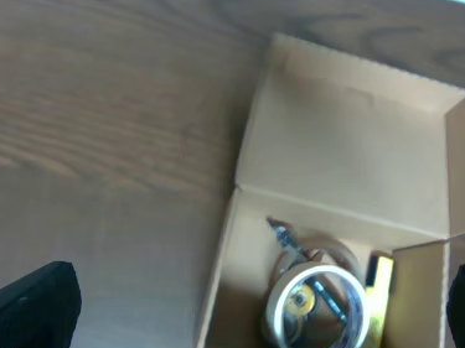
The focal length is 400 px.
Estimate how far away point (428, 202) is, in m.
0.36
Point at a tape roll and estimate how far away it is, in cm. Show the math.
Pixel: (355, 321)
Edges: (265, 314), (367, 314)
Span in the image = 367 - 265 = 102 px
Real span ≈ 9.3 cm
Distance from the camera = focal length · real span / span in the image = 400 · 9.3 / 102 = 36.5 cm
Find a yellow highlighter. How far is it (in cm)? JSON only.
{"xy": [380, 265], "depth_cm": 41.6}
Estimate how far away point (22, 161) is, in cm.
40.5
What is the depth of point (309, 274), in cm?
35.4
